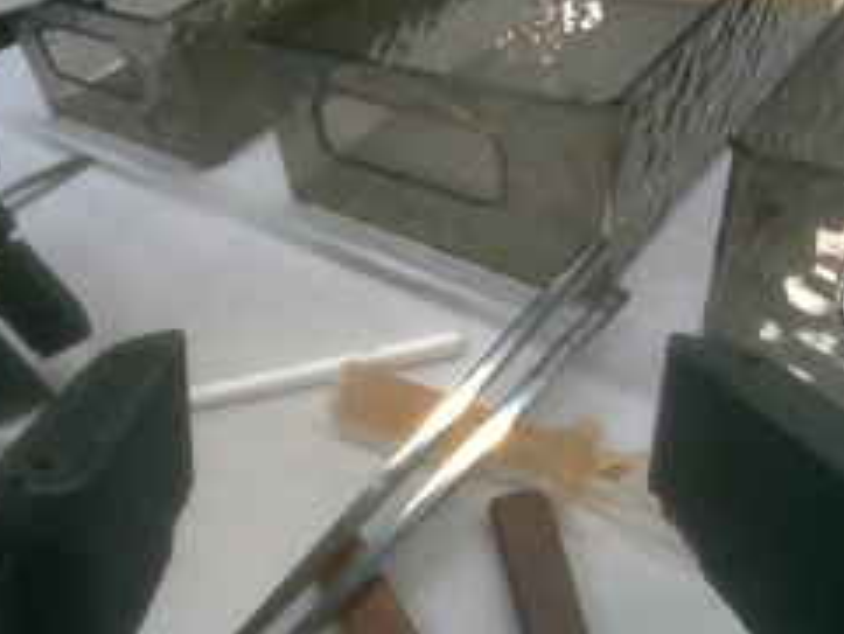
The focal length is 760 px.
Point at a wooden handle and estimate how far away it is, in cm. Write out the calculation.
Position in the image: (541, 586)
Endpoints: (524, 632), (582, 616)
Apparent size = √((582 − 524)² + (632 − 616)²) = 60 px
Real size ≈ 1.4 cm
Distance = focal length × real size / apparent size = 760 × 1.4 / 60 = 17.7 cm
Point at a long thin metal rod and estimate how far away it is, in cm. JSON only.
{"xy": [586, 257], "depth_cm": 24.7}
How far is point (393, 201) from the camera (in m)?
0.298
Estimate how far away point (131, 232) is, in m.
0.346
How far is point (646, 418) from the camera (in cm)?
22.8
